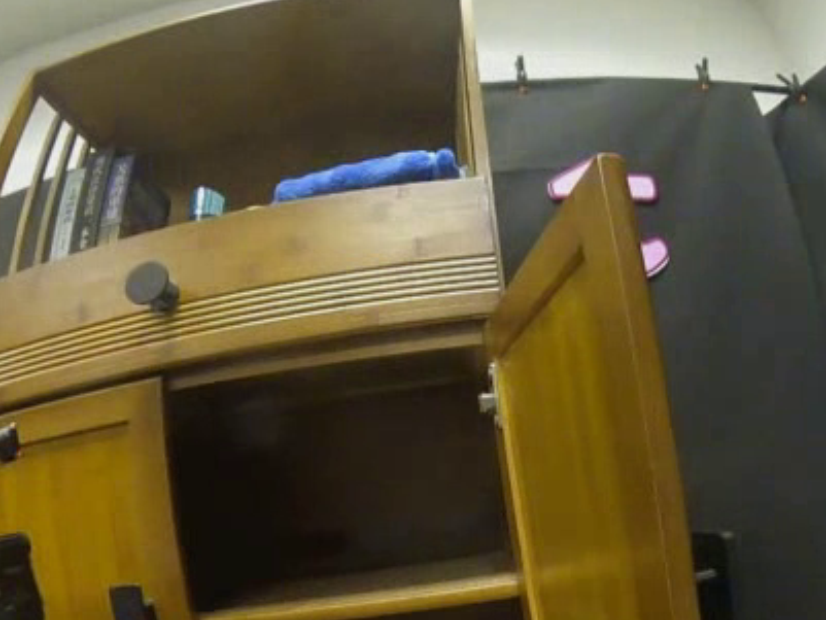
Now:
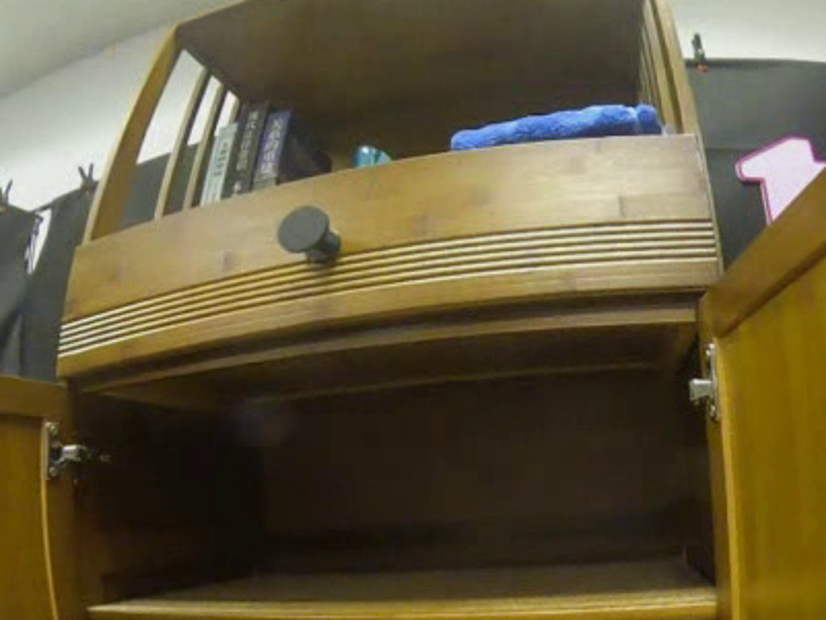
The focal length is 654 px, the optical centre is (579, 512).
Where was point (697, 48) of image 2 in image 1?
[520, 71]
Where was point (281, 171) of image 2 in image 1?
[125, 216]
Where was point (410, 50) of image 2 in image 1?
[244, 93]
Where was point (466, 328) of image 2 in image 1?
[289, 362]
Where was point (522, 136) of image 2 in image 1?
[335, 186]
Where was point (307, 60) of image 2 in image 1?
[152, 106]
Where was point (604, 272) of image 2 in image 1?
[402, 307]
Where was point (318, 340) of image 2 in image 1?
[166, 380]
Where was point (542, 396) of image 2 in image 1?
[366, 413]
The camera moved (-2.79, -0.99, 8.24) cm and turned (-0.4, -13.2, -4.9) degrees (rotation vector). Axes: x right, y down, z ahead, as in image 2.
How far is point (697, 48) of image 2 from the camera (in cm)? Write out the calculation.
Match in image 1: (520, 71)
Lens distortion: too large to triangulate
Estimated depth ≈ 93.1 cm
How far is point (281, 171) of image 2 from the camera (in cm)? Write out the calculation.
Match in image 1: (125, 216)
Lens distortion: too large to triangulate
Estimated depth ≈ 62.6 cm
